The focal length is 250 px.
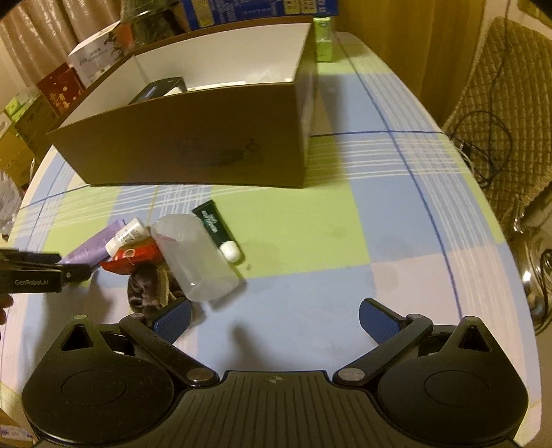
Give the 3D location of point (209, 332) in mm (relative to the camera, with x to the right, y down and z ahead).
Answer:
(-54, 77, 199)

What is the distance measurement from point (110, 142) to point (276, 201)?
201mm

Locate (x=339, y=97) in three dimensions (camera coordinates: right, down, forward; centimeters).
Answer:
(9.8, -21.4, 33.9)

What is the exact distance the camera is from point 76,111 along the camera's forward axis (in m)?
0.27

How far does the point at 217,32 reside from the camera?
0.31 meters

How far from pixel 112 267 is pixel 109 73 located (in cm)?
36.3

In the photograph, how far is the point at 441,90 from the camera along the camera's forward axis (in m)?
0.65

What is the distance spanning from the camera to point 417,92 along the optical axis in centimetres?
66.7

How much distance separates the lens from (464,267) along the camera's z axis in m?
0.19

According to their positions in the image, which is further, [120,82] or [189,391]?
[120,82]

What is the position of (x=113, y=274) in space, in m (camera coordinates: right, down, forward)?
(-0.175, 0.039, 0.240)

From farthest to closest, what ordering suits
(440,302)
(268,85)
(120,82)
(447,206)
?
1. (120,82)
2. (447,206)
3. (440,302)
4. (268,85)

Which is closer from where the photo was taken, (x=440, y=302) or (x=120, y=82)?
(x=440, y=302)

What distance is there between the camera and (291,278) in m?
0.21

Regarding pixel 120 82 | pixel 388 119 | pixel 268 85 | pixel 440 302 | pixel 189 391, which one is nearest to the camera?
pixel 189 391

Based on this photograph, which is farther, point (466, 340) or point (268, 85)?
point (268, 85)

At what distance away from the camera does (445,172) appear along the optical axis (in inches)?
9.78

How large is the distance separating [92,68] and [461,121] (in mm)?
1041

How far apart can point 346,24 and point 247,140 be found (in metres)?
0.60

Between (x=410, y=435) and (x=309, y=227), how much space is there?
8.23 inches

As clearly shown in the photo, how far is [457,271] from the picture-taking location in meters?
0.19

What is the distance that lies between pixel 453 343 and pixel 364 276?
146 mm

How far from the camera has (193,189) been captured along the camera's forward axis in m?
0.28
